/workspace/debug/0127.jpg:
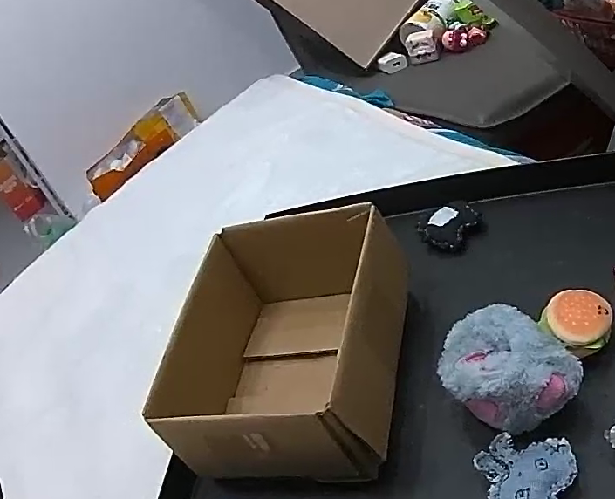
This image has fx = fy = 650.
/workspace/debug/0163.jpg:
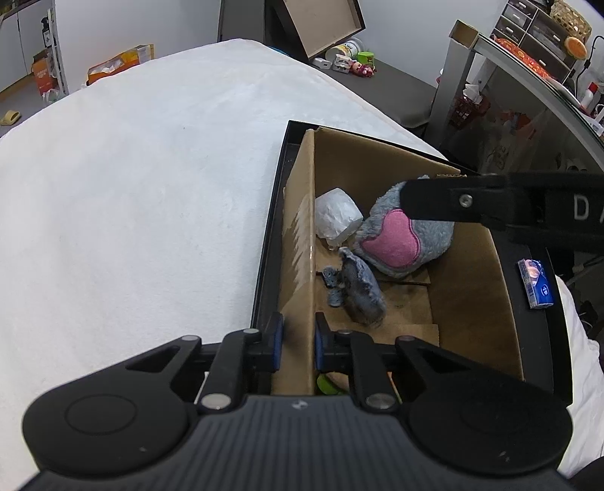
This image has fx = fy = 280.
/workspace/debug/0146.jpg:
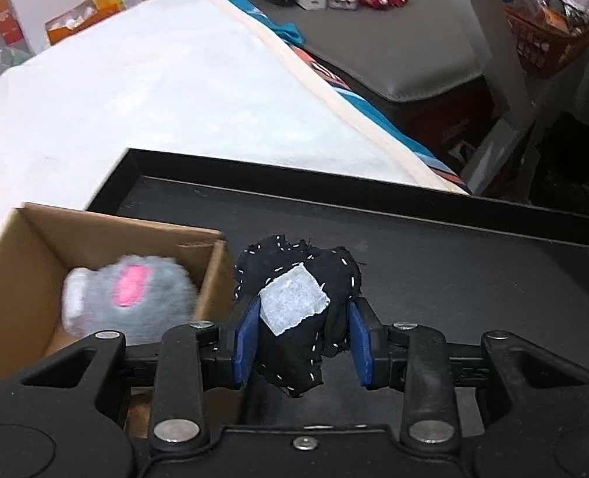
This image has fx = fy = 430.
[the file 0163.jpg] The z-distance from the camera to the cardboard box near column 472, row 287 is 19.9 centimetres.
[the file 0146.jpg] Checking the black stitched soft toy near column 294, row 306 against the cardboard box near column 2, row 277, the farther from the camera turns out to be the cardboard box.
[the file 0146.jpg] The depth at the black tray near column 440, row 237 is 31.5 centimetres.
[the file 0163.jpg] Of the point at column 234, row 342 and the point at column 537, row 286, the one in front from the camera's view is the point at column 234, row 342.
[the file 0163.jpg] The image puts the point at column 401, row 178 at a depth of 23.4 centimetres.
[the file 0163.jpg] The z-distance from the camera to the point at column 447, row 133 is 60.0 centimetres.
